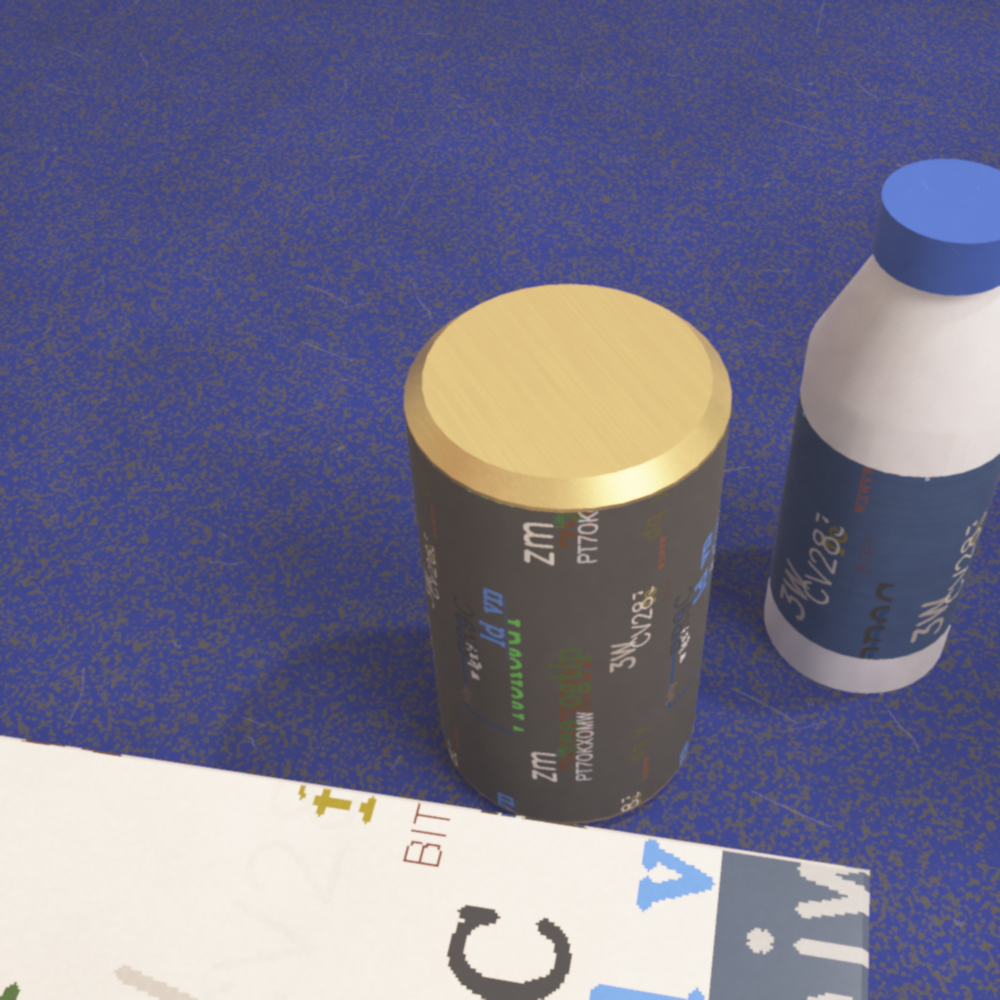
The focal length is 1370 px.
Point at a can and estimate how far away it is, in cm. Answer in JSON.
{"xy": [567, 541], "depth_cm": 26.1}
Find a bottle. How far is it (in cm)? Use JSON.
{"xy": [894, 440], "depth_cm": 29.9}
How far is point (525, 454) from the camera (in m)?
0.26
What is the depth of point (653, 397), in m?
0.27
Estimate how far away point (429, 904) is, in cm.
15.3
